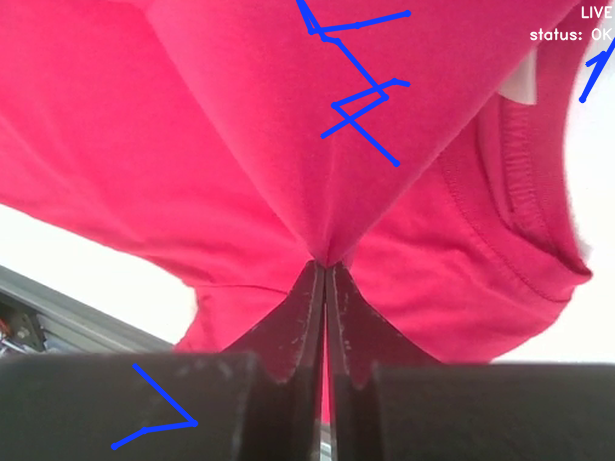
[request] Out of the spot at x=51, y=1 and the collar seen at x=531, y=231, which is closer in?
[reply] collar seen at x=531, y=231
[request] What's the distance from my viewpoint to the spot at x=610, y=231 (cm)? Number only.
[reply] 20.7
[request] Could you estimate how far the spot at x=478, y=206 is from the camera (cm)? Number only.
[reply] 22.4
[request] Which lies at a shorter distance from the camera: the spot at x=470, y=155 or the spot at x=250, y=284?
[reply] spot at x=470, y=155
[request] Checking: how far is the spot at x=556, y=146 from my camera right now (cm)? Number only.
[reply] 19.7
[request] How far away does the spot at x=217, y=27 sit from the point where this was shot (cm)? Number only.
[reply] 19.5
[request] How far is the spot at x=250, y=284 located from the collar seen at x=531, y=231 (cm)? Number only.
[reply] 19.2
